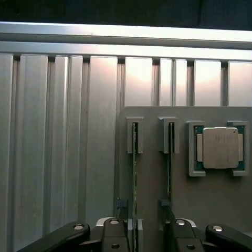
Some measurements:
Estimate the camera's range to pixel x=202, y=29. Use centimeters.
24 cm.
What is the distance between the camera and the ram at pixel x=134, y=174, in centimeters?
21 cm.
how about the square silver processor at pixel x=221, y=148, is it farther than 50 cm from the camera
No.
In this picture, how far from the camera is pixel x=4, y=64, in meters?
0.24 m.
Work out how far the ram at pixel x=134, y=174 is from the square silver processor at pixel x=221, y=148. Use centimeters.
9 cm.
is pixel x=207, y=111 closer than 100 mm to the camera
No.
